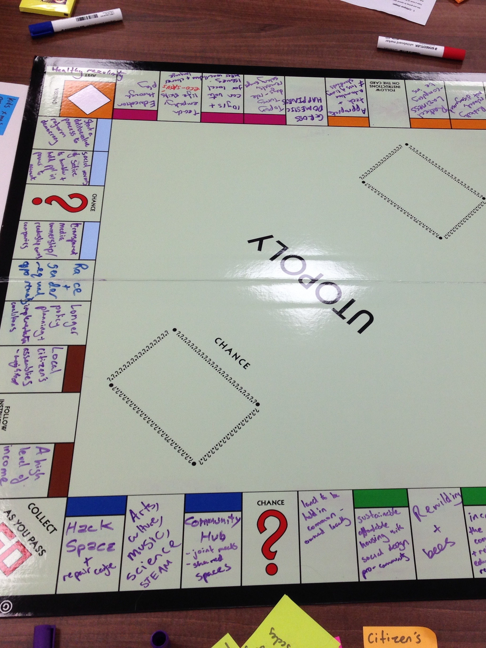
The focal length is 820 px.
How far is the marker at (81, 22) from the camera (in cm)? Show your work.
Edge pixels: (29, 31), (122, 14)
Physical size parallel to the image plane ≈ 14.7 cm
Size in pixels = sqrt((122 - 29)^2 + (31 - 14)^2) = 95 px
Distance from the camera = focal length * physical size / size in pixels = 820 * 14.7 / 95 = 126.9 cm
